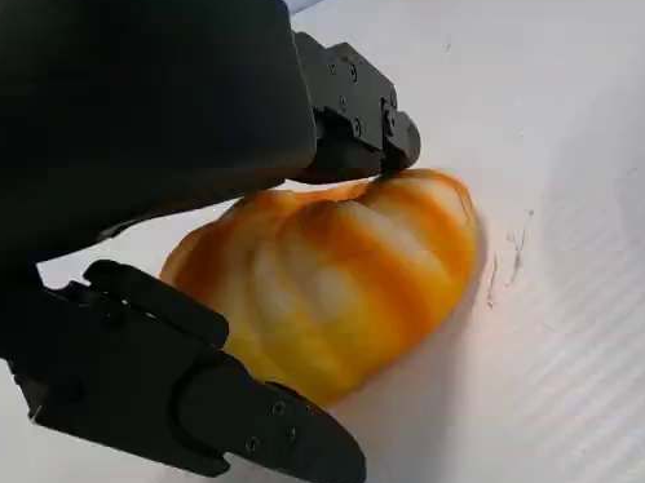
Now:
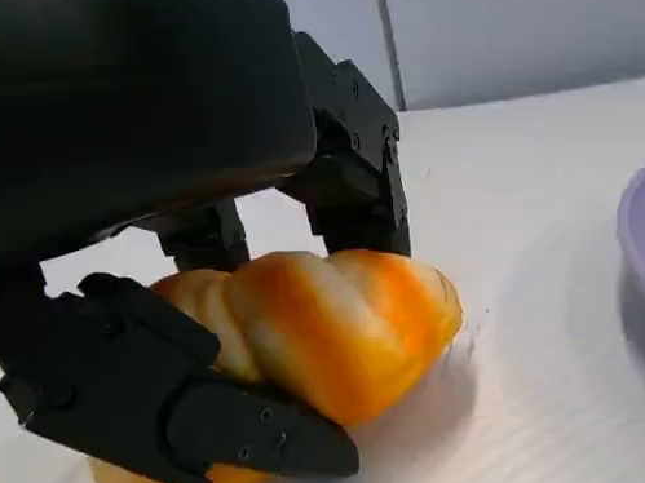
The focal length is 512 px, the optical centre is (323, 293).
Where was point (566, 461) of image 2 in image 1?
[633, 390]
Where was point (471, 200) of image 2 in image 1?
[501, 71]
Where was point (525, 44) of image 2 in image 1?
out of view
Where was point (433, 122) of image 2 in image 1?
out of view
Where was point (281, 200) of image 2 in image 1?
hidden
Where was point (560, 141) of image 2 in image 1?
out of view
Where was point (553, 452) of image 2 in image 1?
[618, 381]
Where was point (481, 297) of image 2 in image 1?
[523, 197]
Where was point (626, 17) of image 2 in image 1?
out of view
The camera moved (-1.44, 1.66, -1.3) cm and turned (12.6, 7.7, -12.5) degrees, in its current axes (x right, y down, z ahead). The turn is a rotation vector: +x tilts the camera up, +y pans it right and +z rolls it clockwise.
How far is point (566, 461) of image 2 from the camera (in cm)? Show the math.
In image 1: (633, 390)
Lens distortion: small
Corrected for the turn = (633, 390) rotated by (-12.6, -7.7, 12.5) degrees = (526, 562)
Disparity in y = 562 - 461 = 101 px
Pixels from centre = 562 - 293 = 269 px
Depth = (focal length · move down - pixels from centre · move ahead) / disparity = (512 · 1.66 - 269 · (-1.3)) / 101 = (849.92 - (-349.7)) / 101 = 1199.62 / 101 = 11.9 cm
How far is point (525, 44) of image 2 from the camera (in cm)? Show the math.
In image 1: out of view, so can't triangulate
Depth ≈ 38.7 cm
